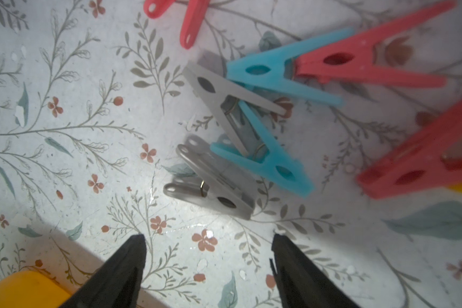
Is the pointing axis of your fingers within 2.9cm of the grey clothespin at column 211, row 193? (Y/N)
Y
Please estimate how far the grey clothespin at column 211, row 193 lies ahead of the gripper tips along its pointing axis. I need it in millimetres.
Approximately 19mm
